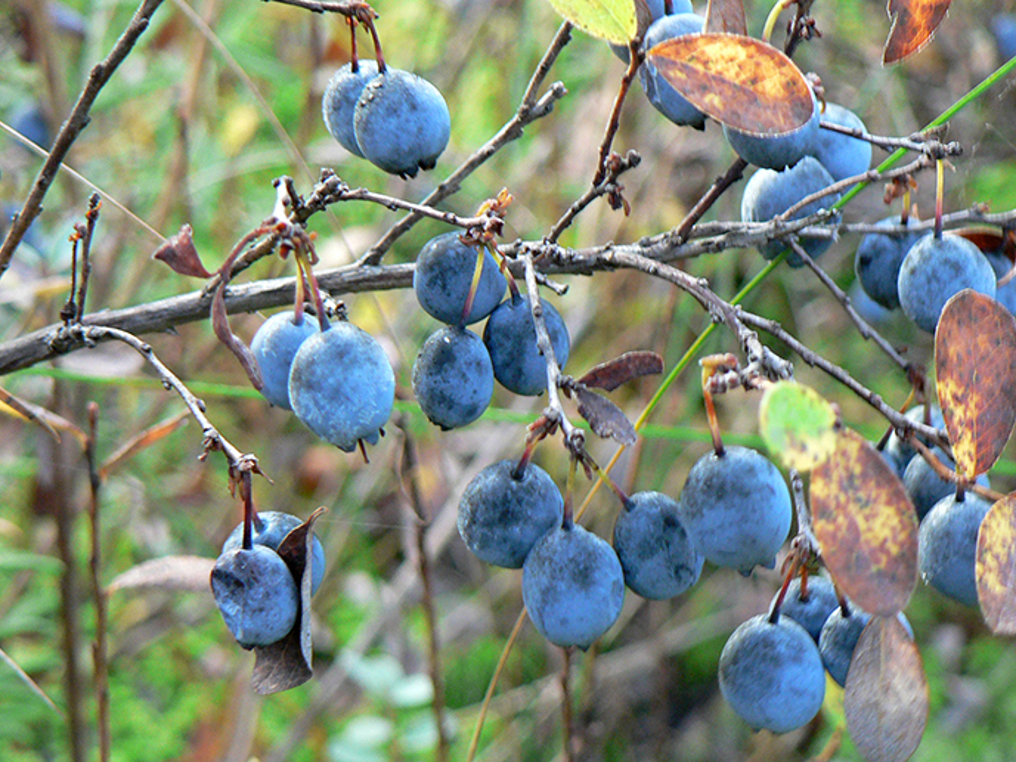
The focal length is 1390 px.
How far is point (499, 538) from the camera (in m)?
0.150
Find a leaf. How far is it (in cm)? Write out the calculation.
Location: (864, 526)
Opposite edges: (841, 430), (888, 613)
Span in pixels = √((888 − 841)² + (613 − 430)²) = 189 px
Real span ≈ 1.6 cm
Depth = focal length × real span ÷ span in pixels = 1390 × 1.6 ÷ 189 = 11.8 cm
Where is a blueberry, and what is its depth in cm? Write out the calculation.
Location: (343, 386)
Opposite edges: (331, 325), (353, 449)
Span in pixels = √((353 − 331)² + (449 − 325)²) = 126 px
Real span ≈ 1.3 cm
Depth = focal length × real span ÷ span in pixels = 1390 × 1.3 ÷ 126 = 14.3 cm
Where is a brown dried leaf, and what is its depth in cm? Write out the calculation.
Location: (978, 378)
Opposite edges: (976, 293), (981, 473)
Span in pixels = √((981 − 976)² + (473 − 293)²) = 180 px
Real span ≈ 1.8 cm
Depth = focal length × real span ÷ span in pixels = 1390 × 1.8 ÷ 180 = 13.9 cm
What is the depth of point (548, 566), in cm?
14.5
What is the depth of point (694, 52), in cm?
14.0
